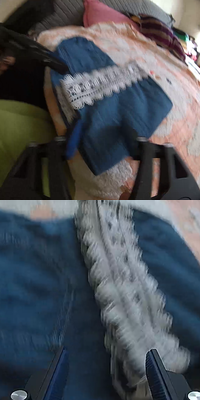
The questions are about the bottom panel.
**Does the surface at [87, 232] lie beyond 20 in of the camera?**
No.

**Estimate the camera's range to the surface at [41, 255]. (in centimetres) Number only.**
17.6

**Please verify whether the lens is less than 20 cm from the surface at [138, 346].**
Yes.

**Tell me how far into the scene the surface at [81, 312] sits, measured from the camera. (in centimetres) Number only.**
16.7

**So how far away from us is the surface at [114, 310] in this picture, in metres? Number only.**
0.159

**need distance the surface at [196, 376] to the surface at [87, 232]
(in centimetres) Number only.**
16.5

